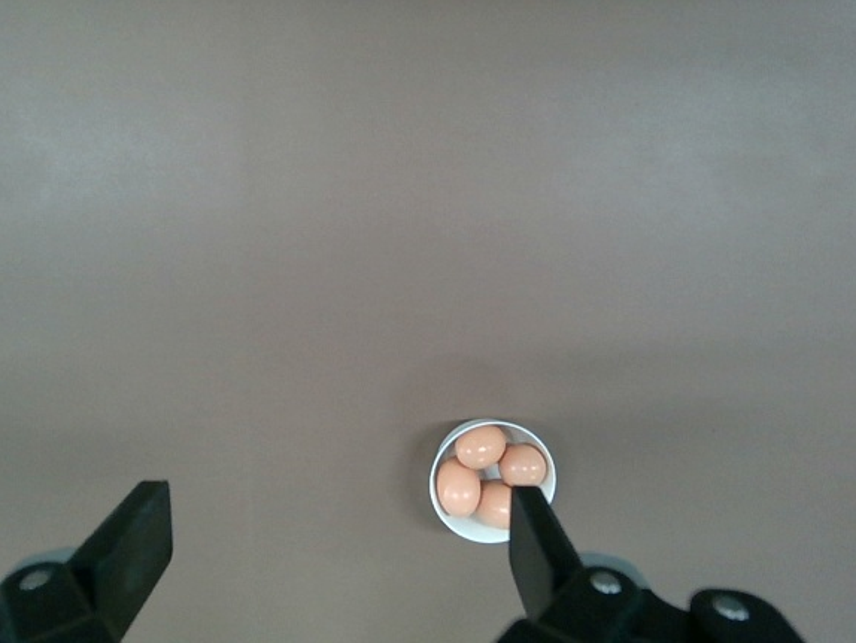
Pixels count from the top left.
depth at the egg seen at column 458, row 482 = 53 cm
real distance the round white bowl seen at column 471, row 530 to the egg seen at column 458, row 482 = 5 cm
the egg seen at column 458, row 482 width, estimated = 4 cm
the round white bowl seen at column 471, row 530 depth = 54 cm
